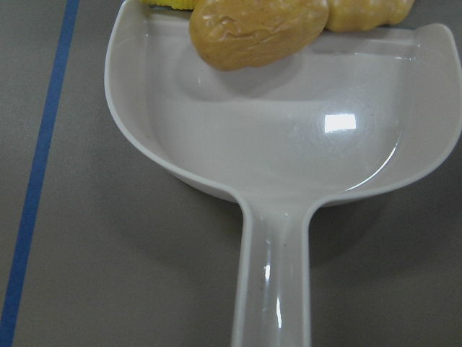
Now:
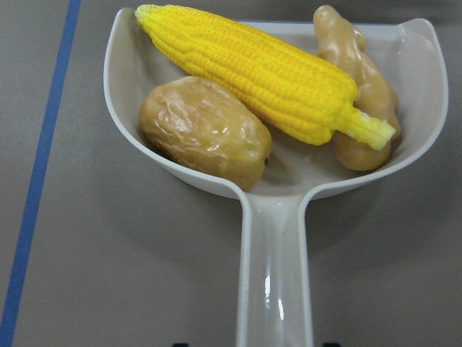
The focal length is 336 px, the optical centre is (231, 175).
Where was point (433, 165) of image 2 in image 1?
[444, 176]
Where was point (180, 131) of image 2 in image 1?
moved
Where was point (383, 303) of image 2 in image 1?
[394, 320]
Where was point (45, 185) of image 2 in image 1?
[42, 196]
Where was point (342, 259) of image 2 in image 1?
[352, 275]
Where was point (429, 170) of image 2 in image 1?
[441, 182]
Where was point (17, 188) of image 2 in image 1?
[13, 199]
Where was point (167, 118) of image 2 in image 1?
moved
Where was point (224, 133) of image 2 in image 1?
moved
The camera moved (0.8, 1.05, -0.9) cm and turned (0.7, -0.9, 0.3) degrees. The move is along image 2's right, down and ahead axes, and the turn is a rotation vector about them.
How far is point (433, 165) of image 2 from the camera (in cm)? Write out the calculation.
In image 1: (444, 176)
Lens distortion: small
Corrected for the turn = (444, 176) rotated by (-0.7, 0.9, -0.3) degrees = (452, 179)
Shift in x = 452 − 433 = 19 px
Pixels from centre = 452 − 231 = 221 px
Depth = (focal length × move right − pixels from centre × move ahead) ÷ shift = (336 × 0.8 − 221 × (-0.9)) ÷ 19 = (268.8 − (-198.9)) ÷ 19 = 467.7 ÷ 19 = 24.6 cm
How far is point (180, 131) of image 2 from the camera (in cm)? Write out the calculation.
In image 1: it moved, so can't triangulate
Depth ≈ 19.9 cm
